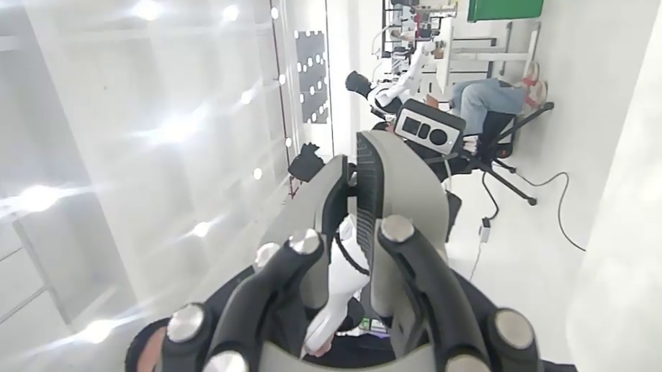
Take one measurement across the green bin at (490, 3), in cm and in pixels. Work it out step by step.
True size ≈ 50.3 cm
Edges: (469, 4), (542, 4)
Size in pixels = 542 - 469 = 73 px
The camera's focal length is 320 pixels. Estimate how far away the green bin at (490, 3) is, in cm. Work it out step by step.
Depth = focal length · true size / size in pixels = 320 · 50.3 / 73 = 220.5 cm
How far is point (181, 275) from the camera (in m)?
5.069
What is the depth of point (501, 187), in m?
2.853
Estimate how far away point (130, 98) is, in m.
4.425
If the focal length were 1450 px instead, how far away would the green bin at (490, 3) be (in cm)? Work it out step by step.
Depth = focal length · true size / size in pixels = 1450 · 50.3 / 73 = 999.1 cm
